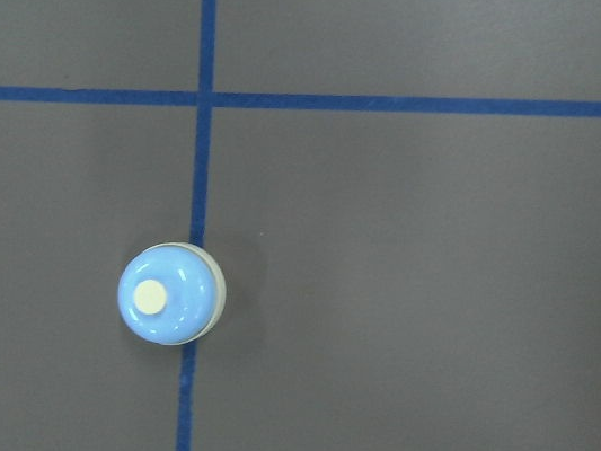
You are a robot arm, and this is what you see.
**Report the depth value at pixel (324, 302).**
roughly 325 millimetres

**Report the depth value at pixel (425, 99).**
roughly 323 millimetres

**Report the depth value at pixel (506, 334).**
roughly 312 millimetres

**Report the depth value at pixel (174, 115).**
roughly 340 millimetres

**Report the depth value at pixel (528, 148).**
roughly 315 millimetres

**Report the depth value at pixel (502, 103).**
roughly 318 millimetres

